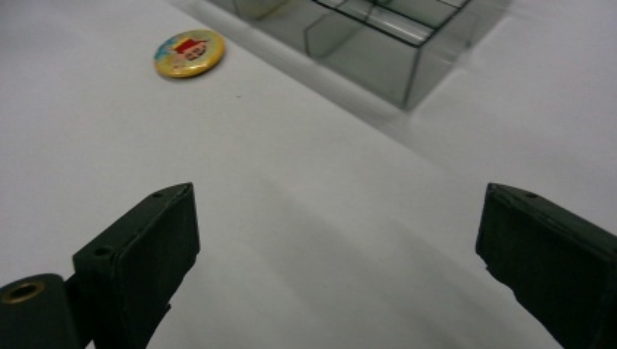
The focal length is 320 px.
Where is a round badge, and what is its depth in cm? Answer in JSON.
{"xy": [189, 54], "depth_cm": 18.5}
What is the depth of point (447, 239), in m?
0.123
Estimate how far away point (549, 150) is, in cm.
14.0
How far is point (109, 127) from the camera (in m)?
0.168
